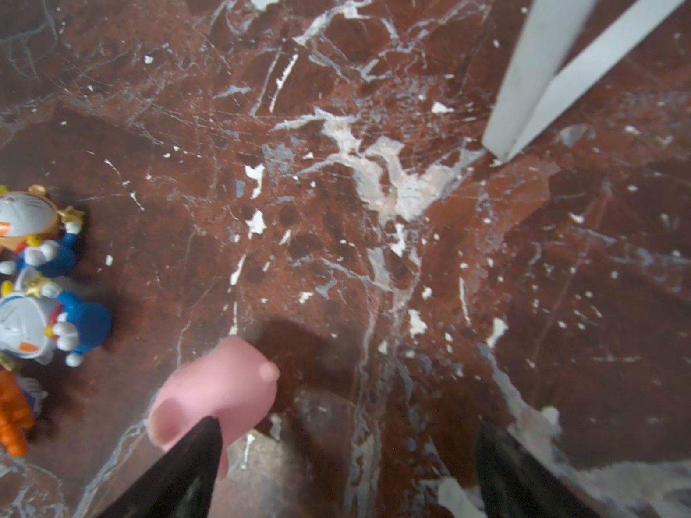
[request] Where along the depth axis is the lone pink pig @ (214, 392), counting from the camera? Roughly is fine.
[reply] The lone pink pig @ (214, 392) sits about 4 in away.
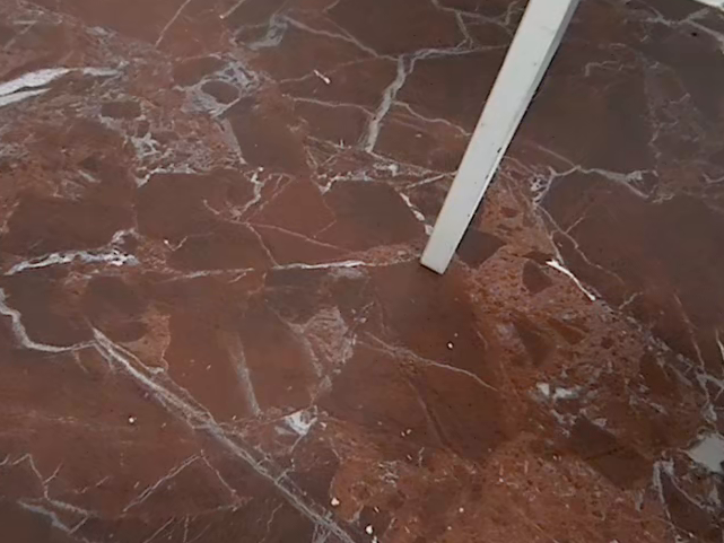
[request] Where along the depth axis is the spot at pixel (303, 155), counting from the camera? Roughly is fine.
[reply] The spot at pixel (303, 155) sits about 15 in away.
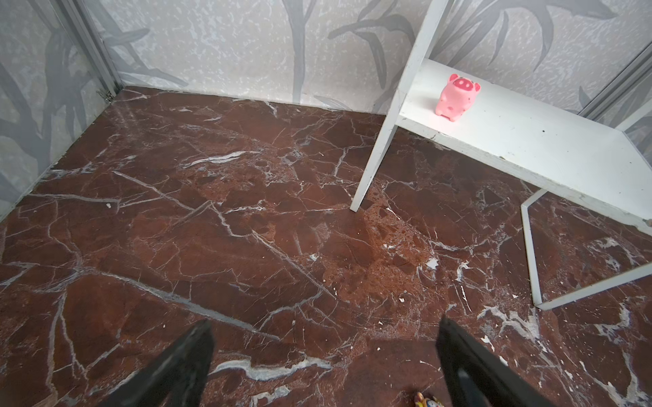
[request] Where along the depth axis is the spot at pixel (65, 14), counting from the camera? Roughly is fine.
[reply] The spot at pixel (65, 14) sits about 15 in away.
